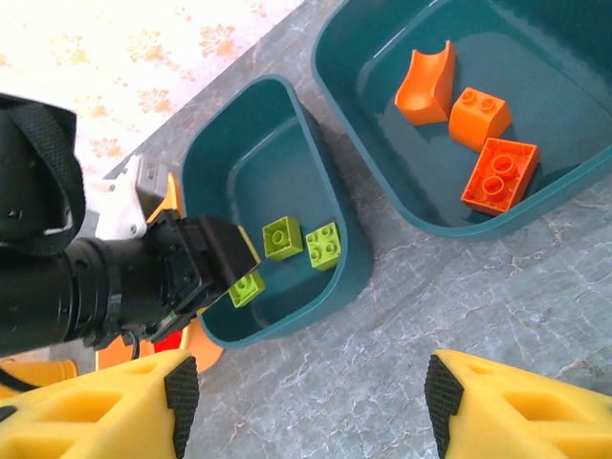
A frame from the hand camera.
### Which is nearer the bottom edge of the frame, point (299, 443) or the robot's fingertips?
Point (299, 443)

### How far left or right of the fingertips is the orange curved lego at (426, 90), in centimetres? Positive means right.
9.2

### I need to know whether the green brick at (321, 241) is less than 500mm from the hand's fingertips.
Yes

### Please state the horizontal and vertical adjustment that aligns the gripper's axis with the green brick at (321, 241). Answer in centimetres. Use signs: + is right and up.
1.0, -8.3

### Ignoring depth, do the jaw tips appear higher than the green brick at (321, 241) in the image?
No

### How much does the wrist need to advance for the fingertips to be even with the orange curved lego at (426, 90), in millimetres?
245

